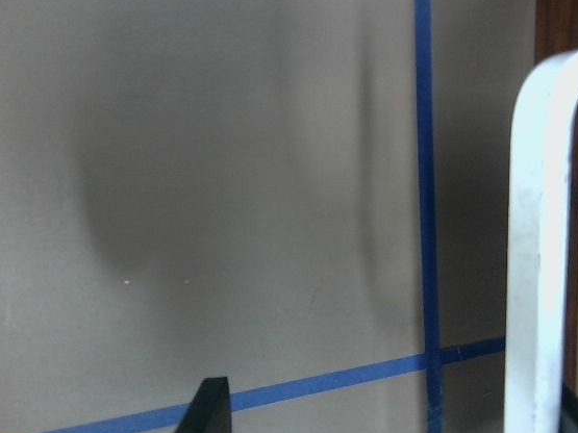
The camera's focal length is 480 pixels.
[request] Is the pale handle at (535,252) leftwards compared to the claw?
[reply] No
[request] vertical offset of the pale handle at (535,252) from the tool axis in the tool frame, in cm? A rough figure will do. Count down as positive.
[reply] -5
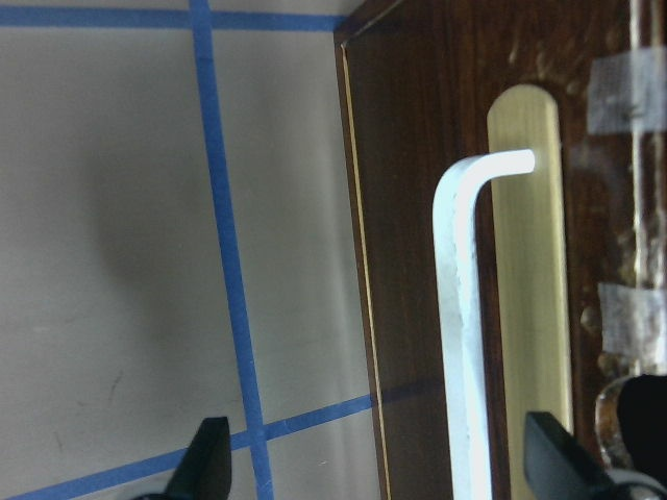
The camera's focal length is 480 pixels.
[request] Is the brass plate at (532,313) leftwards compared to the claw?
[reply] No
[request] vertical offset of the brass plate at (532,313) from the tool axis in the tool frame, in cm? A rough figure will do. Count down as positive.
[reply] -4
